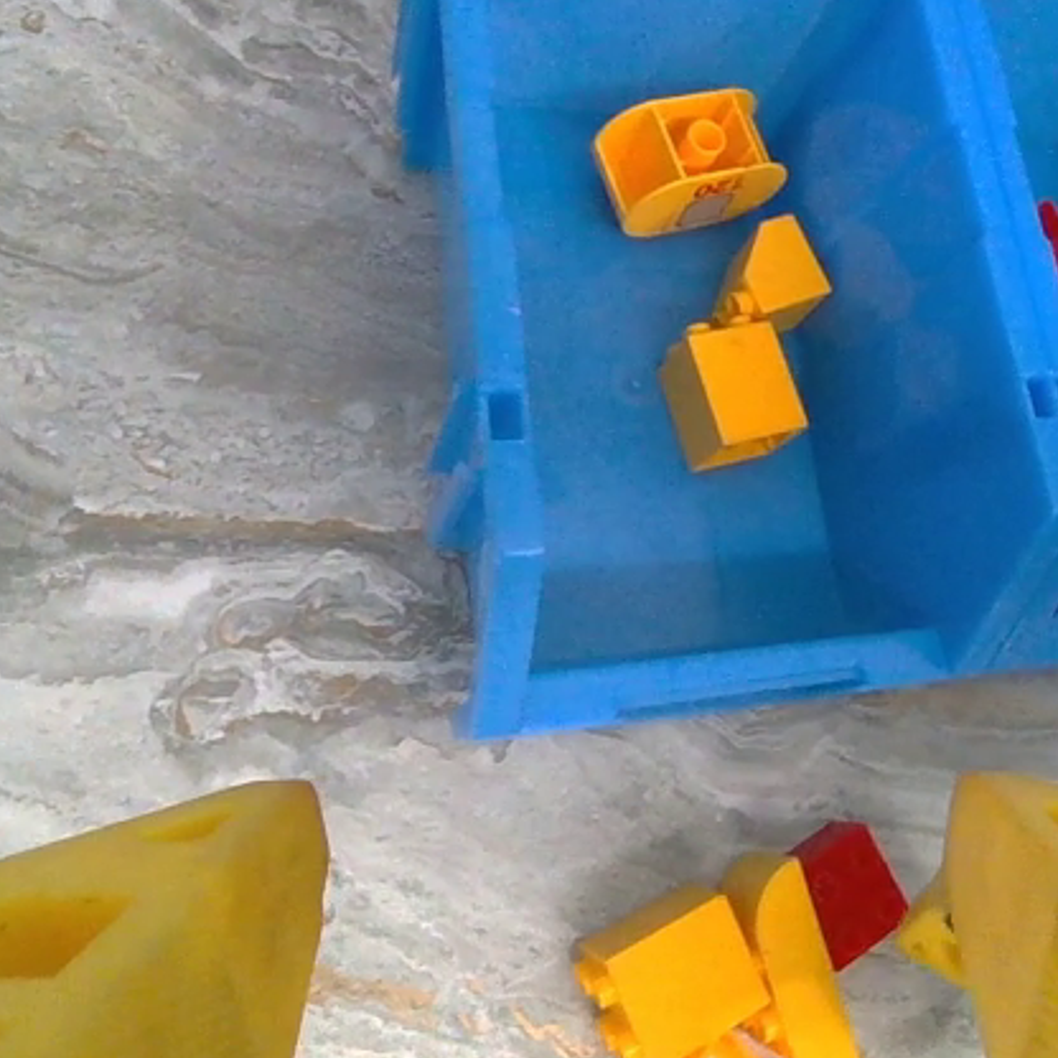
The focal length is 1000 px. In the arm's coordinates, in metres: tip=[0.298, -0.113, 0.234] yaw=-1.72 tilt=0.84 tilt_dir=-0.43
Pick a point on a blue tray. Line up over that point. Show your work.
Blue tray: pixel (957, 54)
Where the gripper would land: (412, 823)
Error right in the image ≈ 0.130 m
Error up in the image ≈ 0.211 m
Image right, in the arm's axes = (cos(yaw), sin(yaw)) = (cos(-1.72), sin(-1.72)) = (-0.149, -0.989)
Image up, in the arm's axes = (-sin(yaw), cos(yaw)) = (0.989, -0.149)
Move = error right × image right + error up × image up = 0.130 × (-0.149, -0.989) + 0.211 × (0.989, -0.149) = (0.189, -0.160) m
Target = tip + move = (0.298, -0.113) + (0.189, -0.160) = (0.487, -0.273) m
Distance to move = √(0.189² + (-0.160)²) = 0.248 m
Lined up already (within 0.02 m)? 0.248 ≥ 0.02, so no
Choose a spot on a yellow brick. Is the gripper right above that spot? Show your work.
Yellow brick: pixel (726, 377)
Where the gripper would land: (412, 823)
Error right in the image ≈ 0.087 m
Error up in the image ≈ 0.136 m
Image right, in the arm's axes = (cos(yaw), sin(yaw)) = (cos(-1.72), sin(-1.72)) = (-0.149, -0.989)
Image up, in the arm's axes = (-sin(yaw), cos(yaw)) = (0.989, -0.149)
Move = error right × image right + error up × image up = 0.087 × (-0.149, -0.989) + 0.136 × (0.989, -0.149) = (0.122, -0.106) m
Target = tip + move = (0.298, -0.113) + (0.122, -0.106) = (0.420, -0.219) m
Distance to move = √(0.122² + (-0.106)²) = 0.162 m
Lined up (within 0.02 m)? 0.162 ≥ 0.02, so no
